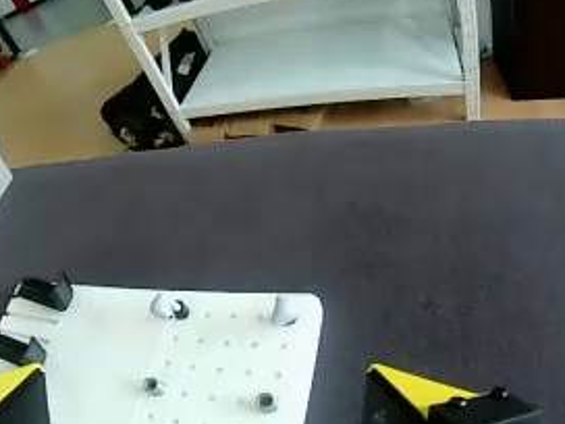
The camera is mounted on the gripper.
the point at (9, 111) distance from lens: 9 feet.
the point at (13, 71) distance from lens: 11 feet.
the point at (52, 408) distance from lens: 1 foot.
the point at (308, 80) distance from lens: 5 feet.
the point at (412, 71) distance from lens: 5 feet.
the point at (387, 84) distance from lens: 5 feet.
